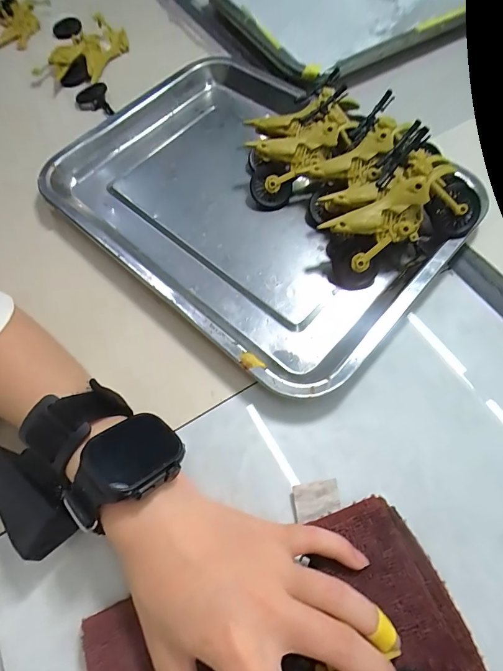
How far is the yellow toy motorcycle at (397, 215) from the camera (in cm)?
28.6
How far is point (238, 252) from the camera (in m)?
0.324
